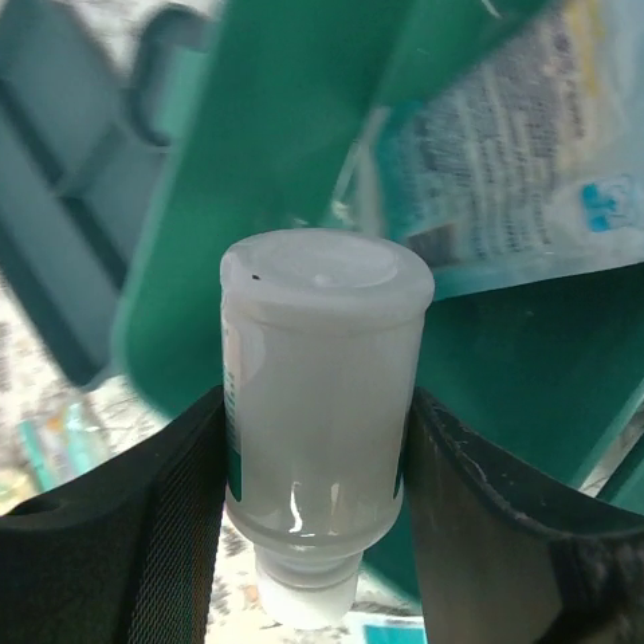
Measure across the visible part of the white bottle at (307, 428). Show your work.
True span ≈ 3.6 cm
Endpoints: (230, 428), (403, 428)
Span in pixels = 403 - 230 = 173 px
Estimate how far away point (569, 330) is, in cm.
25.6
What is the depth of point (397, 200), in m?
0.239
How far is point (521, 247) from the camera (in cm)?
19.4
